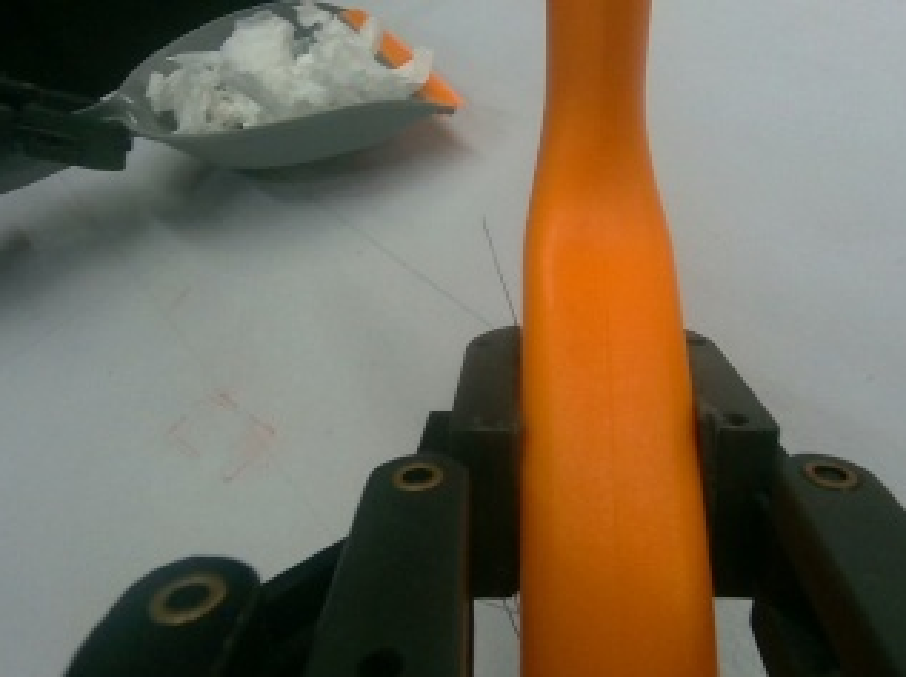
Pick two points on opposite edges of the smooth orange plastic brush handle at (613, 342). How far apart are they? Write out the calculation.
True size ≈ 2.3 cm
Edges: (525, 346), (685, 340)
Size in the image = sqrt((685 - 525)^2 + (346 - 340)^2) = 160 px
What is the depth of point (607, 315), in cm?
8.9
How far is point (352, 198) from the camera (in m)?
0.32
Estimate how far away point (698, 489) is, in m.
0.08
